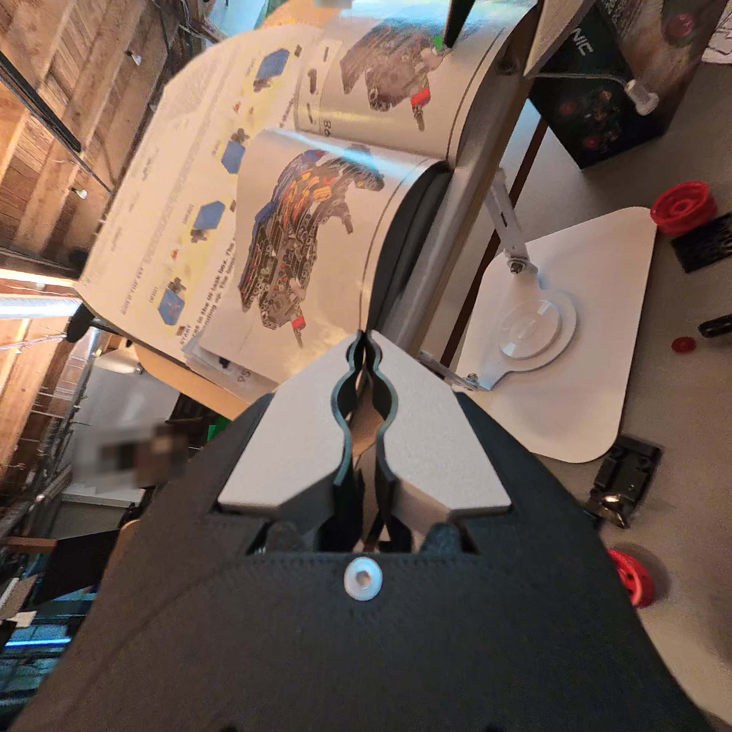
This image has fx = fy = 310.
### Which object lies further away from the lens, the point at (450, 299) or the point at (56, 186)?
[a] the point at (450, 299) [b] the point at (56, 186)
[b]

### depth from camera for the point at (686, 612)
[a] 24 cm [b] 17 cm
[b]

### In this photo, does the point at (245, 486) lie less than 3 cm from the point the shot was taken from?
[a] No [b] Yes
[a]

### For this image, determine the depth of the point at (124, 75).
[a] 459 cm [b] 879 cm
[a]

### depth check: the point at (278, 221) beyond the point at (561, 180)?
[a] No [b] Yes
[a]

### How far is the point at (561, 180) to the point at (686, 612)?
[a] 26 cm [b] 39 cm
[b]

